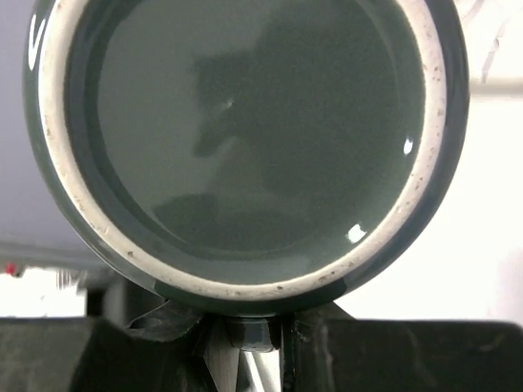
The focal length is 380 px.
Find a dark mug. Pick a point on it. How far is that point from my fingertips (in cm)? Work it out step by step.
Where the fingertips would meet: pixel (260, 254), depth ~ 14.9 cm
Dark mug: pixel (248, 142), depth ~ 7.6 cm
Ahead = object depth - fingertip depth = 7.6 - 14.9 = -7.3 cm
Right of the fingertips ~ 0.0 cm
Down from the fingertips ~ -3.2 cm
Total distance = sqrt(ahead**2 + right**2 + down**2) = sqrt((-7.3)**2 + 0.0**2 + (-3.2)**2) = 8.0 cm
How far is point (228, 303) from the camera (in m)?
0.08
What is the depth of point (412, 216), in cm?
7.7
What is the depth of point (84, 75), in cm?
7.4
